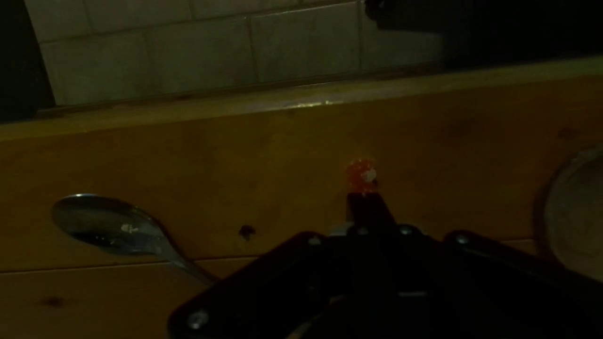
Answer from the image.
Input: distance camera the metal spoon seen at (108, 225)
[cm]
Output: 17.9 centimeters.
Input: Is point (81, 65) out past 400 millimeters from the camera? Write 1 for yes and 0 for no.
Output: 1
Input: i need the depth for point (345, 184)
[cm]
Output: 17.4 centimeters.
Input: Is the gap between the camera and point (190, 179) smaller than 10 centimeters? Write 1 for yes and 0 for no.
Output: 0
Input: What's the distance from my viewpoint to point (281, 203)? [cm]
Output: 18.1 centimeters.
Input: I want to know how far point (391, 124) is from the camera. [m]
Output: 0.162 meters.
